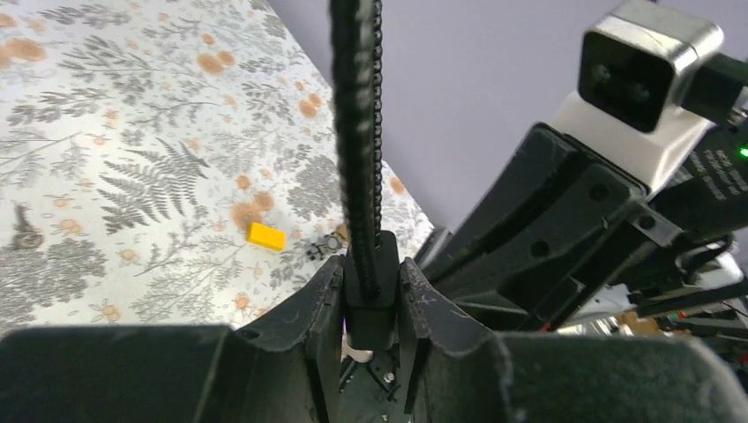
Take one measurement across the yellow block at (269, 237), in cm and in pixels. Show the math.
Physical size ≈ 5.1 cm
Edge pixels: (248, 230), (284, 242)
Size in pixels = √((284 - 248)² + (242 - 230)²) = 38 px
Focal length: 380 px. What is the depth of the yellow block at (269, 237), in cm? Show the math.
Depth = focal length × physical size / size in pixels = 380 × 5.1 / 38 = 51.0 cm
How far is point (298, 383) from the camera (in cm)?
6.2
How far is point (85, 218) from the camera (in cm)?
38.6
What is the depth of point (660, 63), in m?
0.139
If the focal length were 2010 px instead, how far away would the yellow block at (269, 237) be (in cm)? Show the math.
Depth = focal length × physical size / size in pixels = 2010 × 5.1 / 38 = 269.8 cm
